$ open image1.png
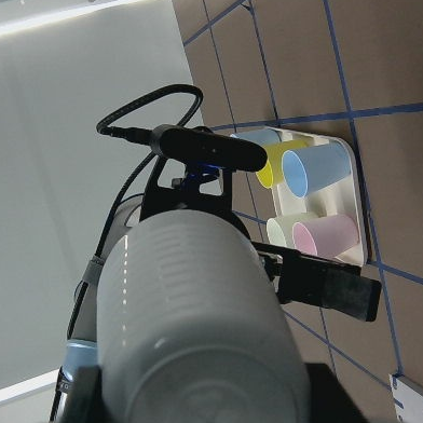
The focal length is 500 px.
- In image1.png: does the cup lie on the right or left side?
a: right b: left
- a
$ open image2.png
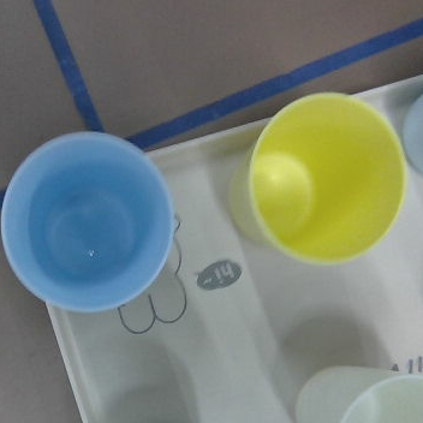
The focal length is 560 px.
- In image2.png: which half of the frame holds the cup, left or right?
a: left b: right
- a
